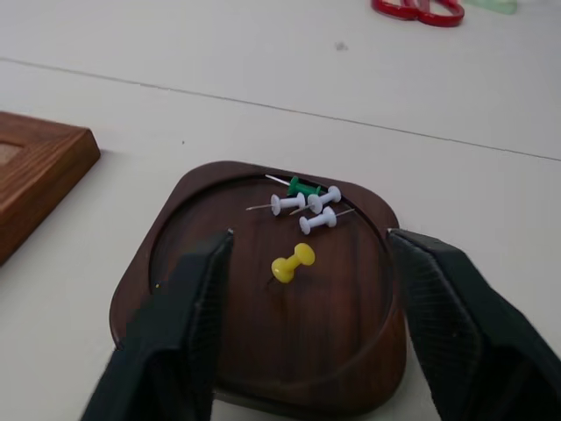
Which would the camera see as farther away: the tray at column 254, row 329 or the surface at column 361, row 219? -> The surface at column 361, row 219, it's more distant.
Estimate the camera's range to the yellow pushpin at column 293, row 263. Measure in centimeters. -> It's 13.9 cm away.
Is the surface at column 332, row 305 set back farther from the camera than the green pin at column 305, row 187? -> no
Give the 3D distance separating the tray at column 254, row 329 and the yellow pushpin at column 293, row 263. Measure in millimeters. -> Around 29 mm, point to point.
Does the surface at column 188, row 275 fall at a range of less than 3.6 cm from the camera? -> no
